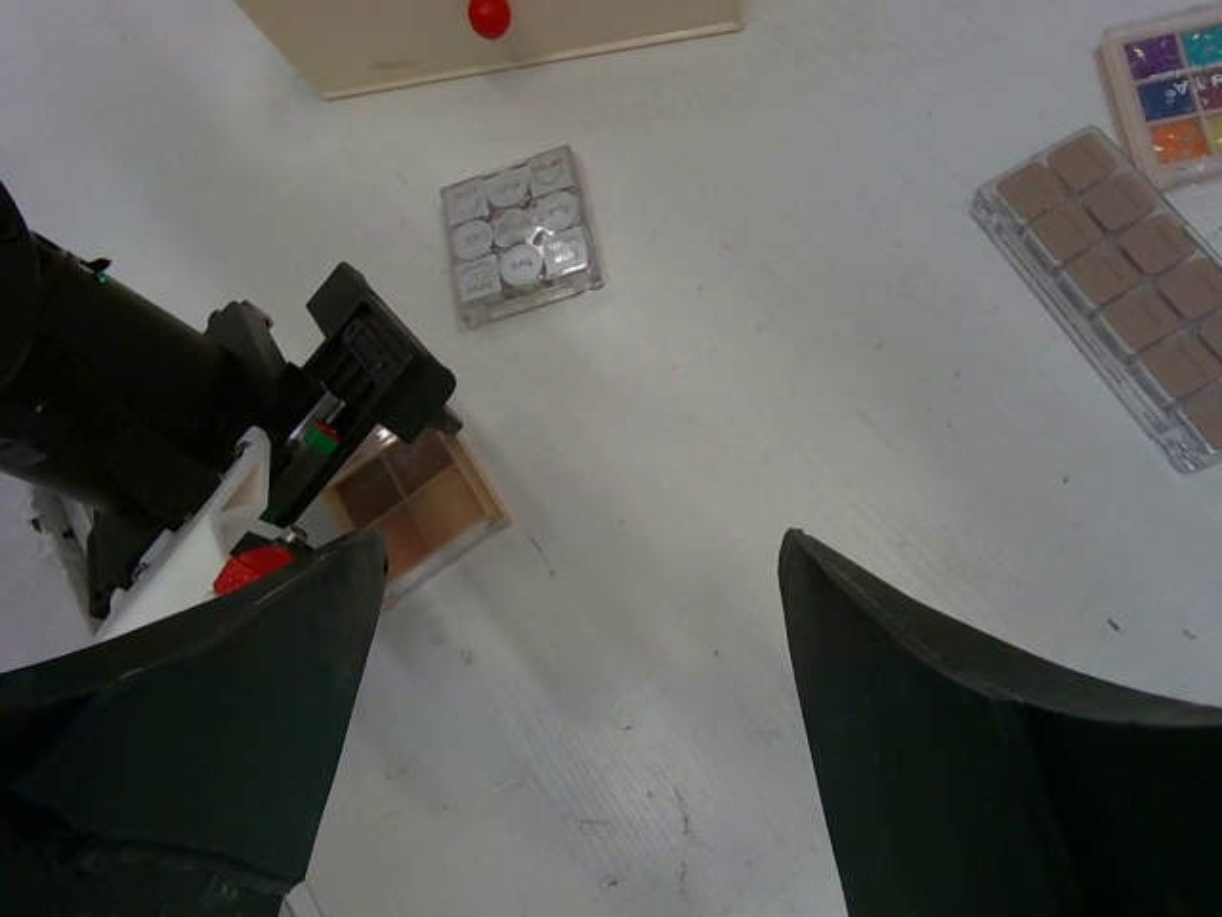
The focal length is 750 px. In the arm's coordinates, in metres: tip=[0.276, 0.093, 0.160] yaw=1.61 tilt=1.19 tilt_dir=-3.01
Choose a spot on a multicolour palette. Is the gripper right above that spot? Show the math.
Multicolour palette: at (1171, 77)
Where the gripper would land: (681, 620)
Error right in the image: about 0.196 m
Error up in the image: about 0.201 m
Image right, in the arm's axes = (cos(yaw), sin(yaw)) = (cos(1.61), sin(1.61)) = (-0.039, 0.999)
Image up, in the arm's axes = (-sin(yaw), cos(yaw)) = (-0.999, -0.039)
Move = error right * image right + error up * image up = 0.196 * (-0.039, 0.999) + 0.201 * (-0.999, -0.039) = (-0.208, 0.188) m
New position = tip + move = (0.276, 0.093) + (-0.208, 0.188) = (0.068, 0.281) m
Length of the move = sqrt((-0.208)^2 + 0.188^2) = 0.280 m
Lined up (within 0.02 m)? 0.280 >= 0.02, so no
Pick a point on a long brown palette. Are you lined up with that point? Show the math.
Long brown palette: at (1117, 287)
Where the gripper would land: (681, 620)
Error right in the image: about 0.163 m
Error up in the image: about 0.114 m
Image right, in the arm's axes = (cos(yaw), sin(yaw)) = (cos(1.61), sin(1.61)) = (-0.039, 0.999)
Image up, in the arm's axes = (-sin(yaw), cos(yaw)) = (-0.999, -0.039)
Move = error right * image right + error up * image up = 0.163 * (-0.039, 0.999) + 0.114 * (-0.999, -0.039) = (-0.120, 0.158) m
New position = tip + move = (0.276, 0.093) + (-0.120, 0.158) = (0.156, 0.251) m
Length of the move = sqrt((-0.120)^2 + 0.158^2) = 0.198 m
Lined up (within 0.02 m)? 0.198 >= 0.02, so no
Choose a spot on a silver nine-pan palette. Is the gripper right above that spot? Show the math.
Silver nine-pan palette: at (520, 234)
Where the gripper would land: (681, 620)
Error right in the image: about -0.068 m
Error up in the image: about 0.171 m
Image right, in the arm's axes = (cos(yaw), sin(yaw)) = (cos(1.61), sin(1.61)) = (-0.039, 0.999)
Image up, in the arm's axes = (-sin(yaw), cos(yaw)) = (-0.999, -0.039)
Move = error right * image right + error up * image up = -0.068 * (-0.039, 0.999) + 0.171 * (-0.999, -0.039) = (-0.168, -0.075) m
New position = tip + move = (0.276, 0.093) + (-0.168, -0.075) = (0.108, 0.018) m
Length of the move = sqrt((-0.168)^2 + (-0.075)^2) = 0.184 m
Lined up (within 0.02 m)? 0.184 >= 0.02, so no
